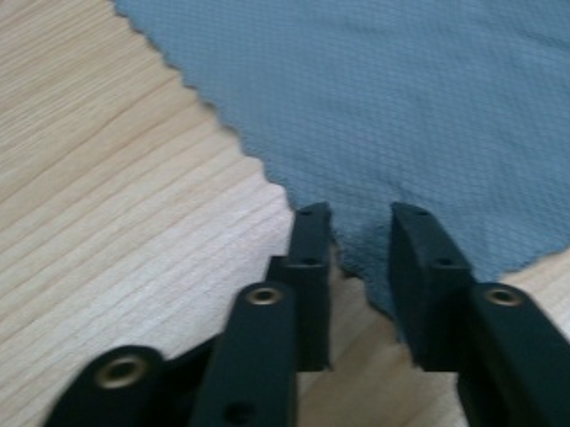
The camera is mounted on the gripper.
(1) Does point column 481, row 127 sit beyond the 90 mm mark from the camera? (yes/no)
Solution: Yes
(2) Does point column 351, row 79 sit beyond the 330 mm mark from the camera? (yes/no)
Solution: No
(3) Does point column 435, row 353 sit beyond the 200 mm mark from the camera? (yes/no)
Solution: No
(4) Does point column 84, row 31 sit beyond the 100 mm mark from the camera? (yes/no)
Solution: Yes
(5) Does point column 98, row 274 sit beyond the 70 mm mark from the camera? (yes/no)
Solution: Yes
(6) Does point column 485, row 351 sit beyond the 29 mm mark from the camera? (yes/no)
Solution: Yes
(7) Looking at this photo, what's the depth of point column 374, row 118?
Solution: ~132 mm
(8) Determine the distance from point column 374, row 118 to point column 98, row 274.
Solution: ~102 mm
